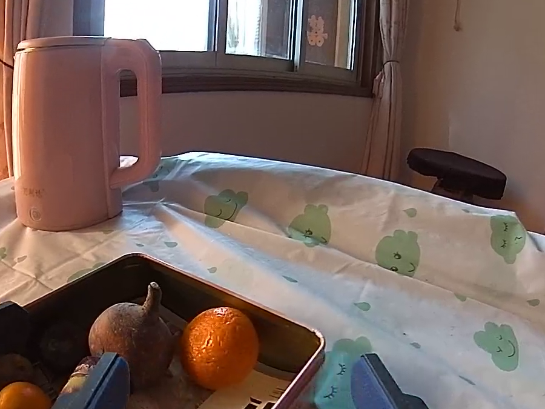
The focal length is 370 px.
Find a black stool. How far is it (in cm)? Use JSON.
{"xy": [464, 179], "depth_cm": 163.0}
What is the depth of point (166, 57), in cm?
117.8
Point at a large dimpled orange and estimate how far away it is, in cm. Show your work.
Location: (218, 343)
Endpoints: (180, 359), (257, 336)
Size in pixels = √((257 − 180)² + (359 − 336)²) = 80 px
Physical size ≈ 4.4 cm
Depth = focal length × physical size / size in pixels = 370 × 4.4 / 80 = 20.4 cm
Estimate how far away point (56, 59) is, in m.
0.30
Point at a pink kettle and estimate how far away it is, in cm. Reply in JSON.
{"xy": [70, 168], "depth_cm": 36.0}
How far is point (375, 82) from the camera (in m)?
1.98
